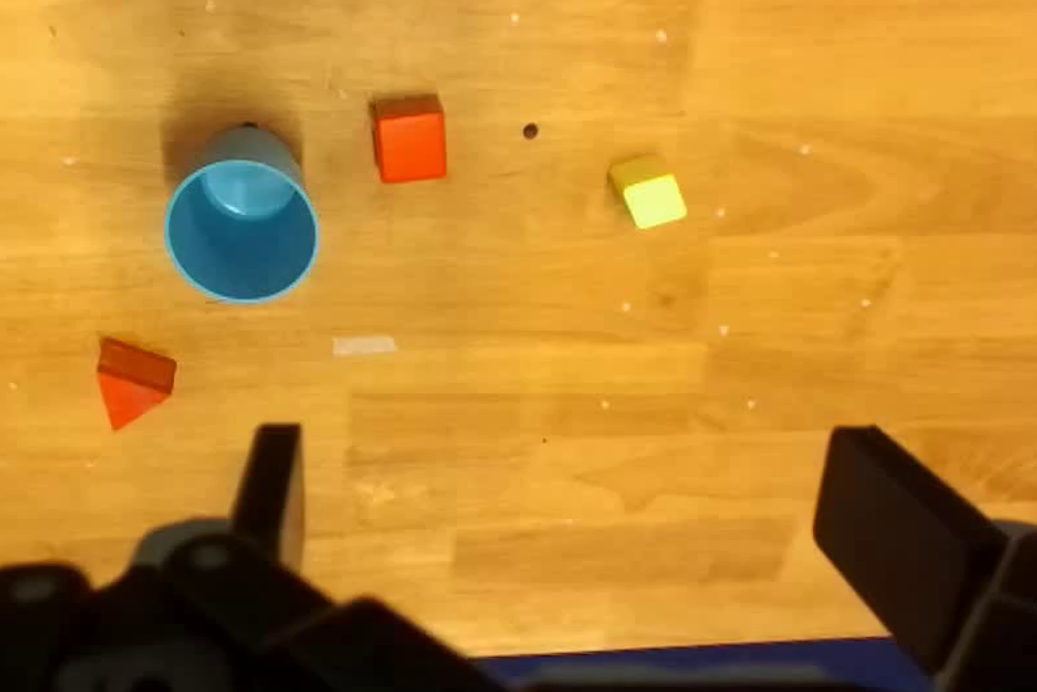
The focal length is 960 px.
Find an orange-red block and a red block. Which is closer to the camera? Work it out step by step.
Orange-red block: pixel (135, 371), depth ≈ 61.7 cm
Red block: pixel (409, 135), depth ≈ 53.2 cm
Depths: 53.2 < 61.7
Closer to the camera: red block
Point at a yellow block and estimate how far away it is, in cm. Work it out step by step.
Pixel: (640, 177)
Opposite edges: (632, 159), (664, 223)
Apparent size = sqrt((664 - 632)^2 + (223 - 159)^2) = 72 px
Actual size ≈ 4.3 cm
Distance = focal length * actual size / apparent size = 960 * 4.3 / 72 = 57.3 cm
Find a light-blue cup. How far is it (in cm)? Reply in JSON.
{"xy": [240, 210], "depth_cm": 57.2}
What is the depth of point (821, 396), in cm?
68.5
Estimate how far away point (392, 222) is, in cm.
59.0
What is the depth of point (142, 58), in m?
0.529
